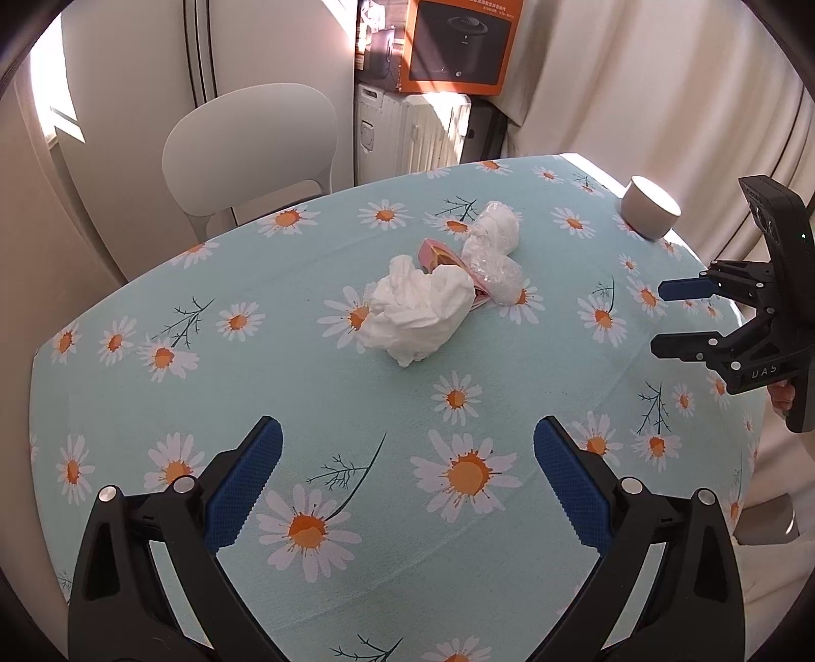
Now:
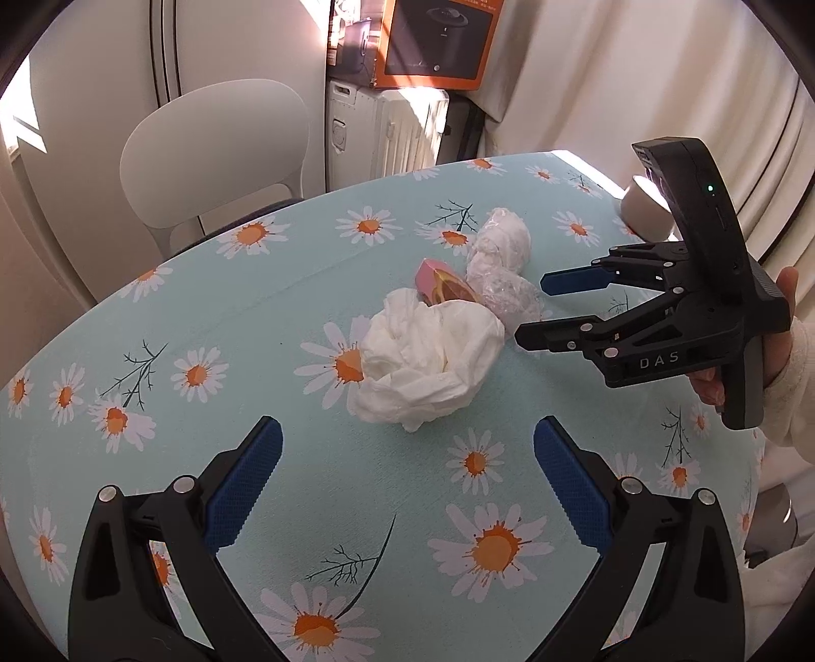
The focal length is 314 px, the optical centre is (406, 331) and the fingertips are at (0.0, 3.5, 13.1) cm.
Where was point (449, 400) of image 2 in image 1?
[426, 327]
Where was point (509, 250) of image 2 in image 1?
[496, 234]
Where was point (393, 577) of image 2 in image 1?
[378, 487]
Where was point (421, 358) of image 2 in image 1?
[411, 303]
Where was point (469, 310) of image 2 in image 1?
[448, 269]
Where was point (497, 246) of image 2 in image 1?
[486, 230]
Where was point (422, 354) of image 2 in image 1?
[412, 300]
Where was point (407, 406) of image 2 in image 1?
[395, 331]
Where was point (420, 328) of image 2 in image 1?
[413, 284]
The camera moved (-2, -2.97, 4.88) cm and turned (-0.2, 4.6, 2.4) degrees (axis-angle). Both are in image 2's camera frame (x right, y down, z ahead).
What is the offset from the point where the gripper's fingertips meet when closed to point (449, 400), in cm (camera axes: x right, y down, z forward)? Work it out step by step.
Match in image 1: (426, 327)
Lens distortion: small
Without the rotation = (426, 327) rotated by (0.2, -4.6, -2.4) degrees = (401, 326)
Shift in y = 326 - 400 = -74 px
Pixels from centre = 326 - 331 = -5 px
Depth = (focal length · move down - pixels from centre · move ahead) / shift = (314 · (-2.97) - (-5) · 4.88) / (-74) = (-932.58 - (-24.4)) / (-74) = -908.18 / (-74) = 12.3 cm
Right of the camera = (x - centre x) · depth / focal length = (449 - 406) · 12.3 / 314 = 1.7 cm
Down from the camera = (y - centre y) · depth / focal length = (400 - 331) · 12.3 / 314 = 2.7 cm
From the fingertips = (right, down, depth) - fingertips = (1.7, 2.7, 12.3) - (0.0, 3.5, 13.1) = (1.7, -0.8, -0.8) cm
Would closing now pinch that exact spot? yes
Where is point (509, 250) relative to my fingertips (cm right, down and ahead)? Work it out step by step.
Match in image 1: (496, 234)
Lens distortion: small
Without the rotation = (496, 234) rotated by (0.2, -4.6, -2.4) degrees = (465, 232)
Shift in x = 465 - 509 = -44 px
Pixels from centre = 465 - 406 = 59 px
Depth = (focal length · move right - pixels from centre · move ahead) / shift = (314 · (-2) - 59 · 4.88) / (-44) = (-628 - 287.92) / (-44) = -915.92 / (-44) = 20.8 cm
Right of the camera ≈ 7.2 cm
Down from the camera ≈ -5.7 cm
From the fingertips = (right, down, depth) - fingertips = (7.2, -5.7, 20.8) - (0.0, 3.5, 13.1) = (7.2, -9.2, 7.7) cm
Would closing now pinch that exact spot? no
